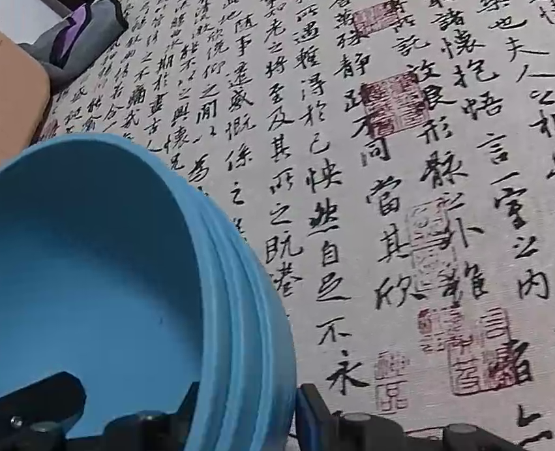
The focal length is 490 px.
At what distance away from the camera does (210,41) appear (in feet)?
1.412

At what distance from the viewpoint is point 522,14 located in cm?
27.9

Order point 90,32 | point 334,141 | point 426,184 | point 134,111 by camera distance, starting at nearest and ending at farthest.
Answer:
point 426,184 → point 334,141 → point 134,111 → point 90,32

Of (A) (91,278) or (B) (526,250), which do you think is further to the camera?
(B) (526,250)

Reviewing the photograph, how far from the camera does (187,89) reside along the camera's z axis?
0.405 meters

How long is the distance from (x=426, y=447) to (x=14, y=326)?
0.163m

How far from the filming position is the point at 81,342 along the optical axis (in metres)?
0.179

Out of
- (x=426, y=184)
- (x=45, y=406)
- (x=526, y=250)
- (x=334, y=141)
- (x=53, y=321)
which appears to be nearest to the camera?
(x=45, y=406)

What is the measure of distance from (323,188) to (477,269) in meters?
0.104

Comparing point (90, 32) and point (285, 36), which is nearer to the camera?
point (285, 36)

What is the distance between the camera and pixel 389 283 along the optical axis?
237 millimetres

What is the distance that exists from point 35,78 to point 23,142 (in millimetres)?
86

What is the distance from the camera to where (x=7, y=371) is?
170 millimetres

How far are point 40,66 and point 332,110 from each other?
39.9cm

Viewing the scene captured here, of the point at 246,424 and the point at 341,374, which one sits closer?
the point at 246,424

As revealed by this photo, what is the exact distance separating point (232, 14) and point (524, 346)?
15.26 inches

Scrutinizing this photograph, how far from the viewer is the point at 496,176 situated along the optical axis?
0.236 m

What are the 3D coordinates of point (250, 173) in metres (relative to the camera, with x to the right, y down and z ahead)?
(-0.018, -0.034, 0.318)

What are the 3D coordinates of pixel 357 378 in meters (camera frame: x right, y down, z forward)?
(0.038, 0.071, 0.220)

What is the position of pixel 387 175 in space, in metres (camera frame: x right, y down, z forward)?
(0.062, -0.029, 0.268)

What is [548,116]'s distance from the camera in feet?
0.779

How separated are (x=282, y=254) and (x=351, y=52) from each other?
0.161 metres

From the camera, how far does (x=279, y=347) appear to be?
0.124m
